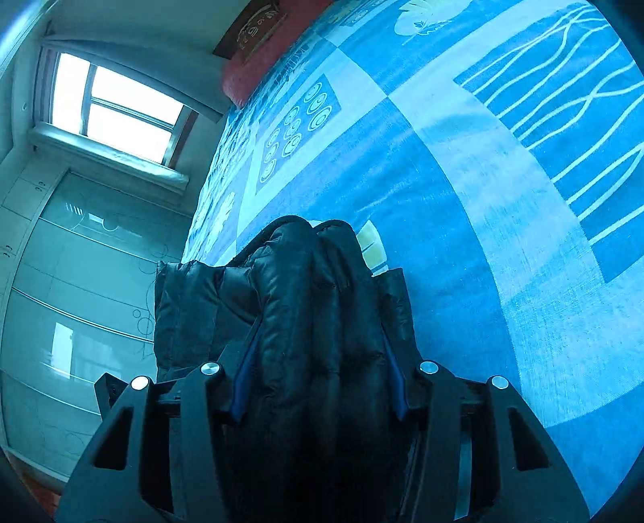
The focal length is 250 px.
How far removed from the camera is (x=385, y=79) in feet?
0.531

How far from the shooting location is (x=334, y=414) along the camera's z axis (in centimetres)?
7.5

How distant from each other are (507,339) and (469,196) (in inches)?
2.42

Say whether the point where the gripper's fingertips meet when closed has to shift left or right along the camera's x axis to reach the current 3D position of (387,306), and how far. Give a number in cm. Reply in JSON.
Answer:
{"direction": "right", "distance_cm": 2.6}

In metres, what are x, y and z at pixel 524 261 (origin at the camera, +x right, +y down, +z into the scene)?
(0.073, 0.000, 0.068)

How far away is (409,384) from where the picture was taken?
6.8 cm

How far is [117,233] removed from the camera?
5.495 ft

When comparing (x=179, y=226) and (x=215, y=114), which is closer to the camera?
(x=215, y=114)

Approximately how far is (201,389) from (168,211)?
103.34 inches

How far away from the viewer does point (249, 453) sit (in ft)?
0.204

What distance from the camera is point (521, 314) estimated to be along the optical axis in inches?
2.55

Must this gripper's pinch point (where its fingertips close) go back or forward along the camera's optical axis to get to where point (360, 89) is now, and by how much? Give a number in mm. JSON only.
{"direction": "forward", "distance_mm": 59}

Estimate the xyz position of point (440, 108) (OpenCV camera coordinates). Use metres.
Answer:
(0.069, -0.090, 0.113)

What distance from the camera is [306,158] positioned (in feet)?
0.747

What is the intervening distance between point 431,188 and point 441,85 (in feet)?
0.255

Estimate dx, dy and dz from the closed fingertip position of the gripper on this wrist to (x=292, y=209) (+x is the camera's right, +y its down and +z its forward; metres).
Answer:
(-0.028, -0.082, 0.087)

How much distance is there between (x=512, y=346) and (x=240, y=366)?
0.315ft

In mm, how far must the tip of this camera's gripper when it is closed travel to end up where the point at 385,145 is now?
119

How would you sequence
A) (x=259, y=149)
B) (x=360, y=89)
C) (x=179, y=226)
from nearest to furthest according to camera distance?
(x=360, y=89), (x=259, y=149), (x=179, y=226)

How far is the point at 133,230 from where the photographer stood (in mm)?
1810

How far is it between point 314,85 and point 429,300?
326mm

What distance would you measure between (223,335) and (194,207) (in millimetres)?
2505

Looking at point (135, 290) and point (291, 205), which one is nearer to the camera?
point (291, 205)

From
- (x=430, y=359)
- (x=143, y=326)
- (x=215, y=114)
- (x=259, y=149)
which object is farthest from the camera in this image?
(x=143, y=326)

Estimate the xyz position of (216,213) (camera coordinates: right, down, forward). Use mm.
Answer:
(-227, -103, 492)

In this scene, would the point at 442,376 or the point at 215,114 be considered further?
the point at 215,114

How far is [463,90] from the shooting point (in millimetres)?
100
